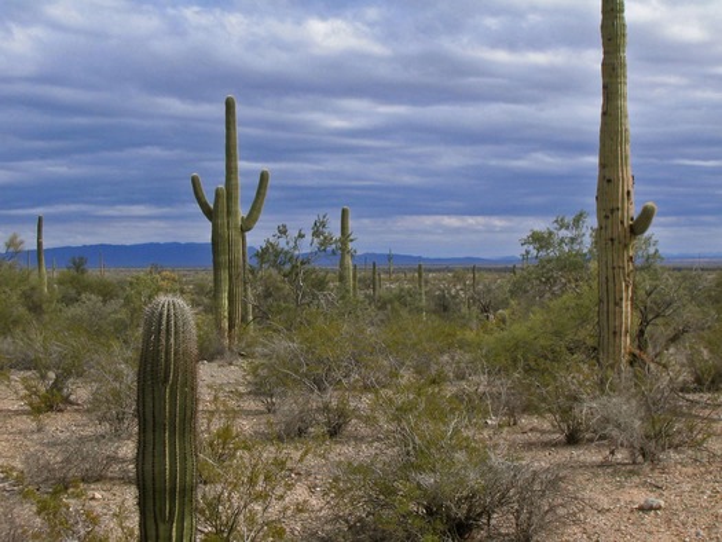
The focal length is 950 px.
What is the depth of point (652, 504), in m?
8.516
